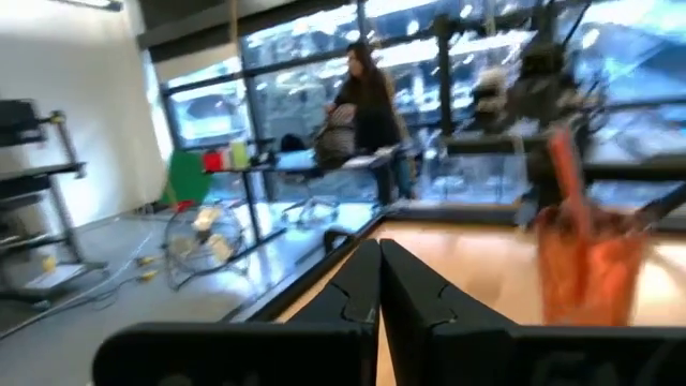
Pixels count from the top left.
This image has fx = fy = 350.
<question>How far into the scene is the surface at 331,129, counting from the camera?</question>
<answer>Around 2595 mm.</answer>
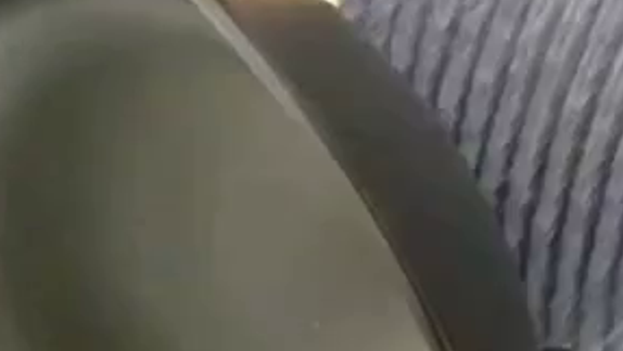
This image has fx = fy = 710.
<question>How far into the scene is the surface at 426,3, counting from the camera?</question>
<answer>Around 128 mm.</answer>
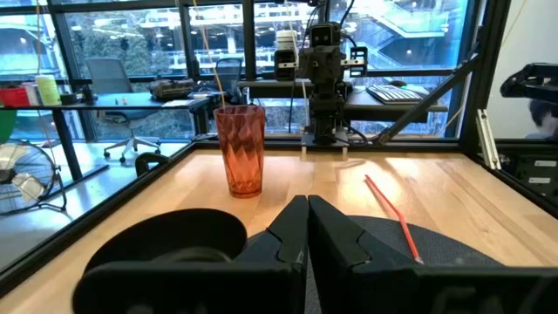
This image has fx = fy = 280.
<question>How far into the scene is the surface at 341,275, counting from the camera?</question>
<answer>Around 64 mm.</answer>
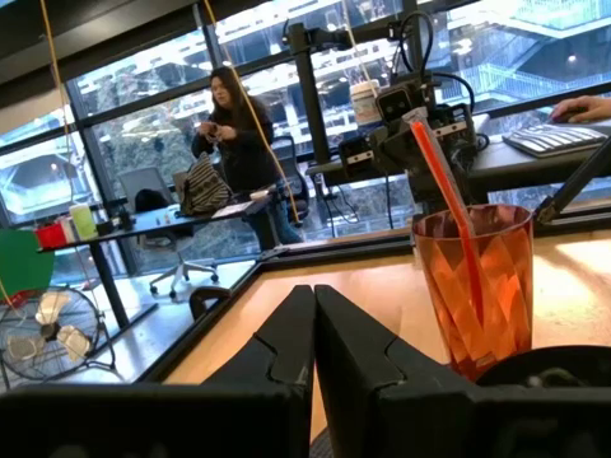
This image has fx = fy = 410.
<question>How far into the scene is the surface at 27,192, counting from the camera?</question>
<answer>Around 4005 mm.</answer>
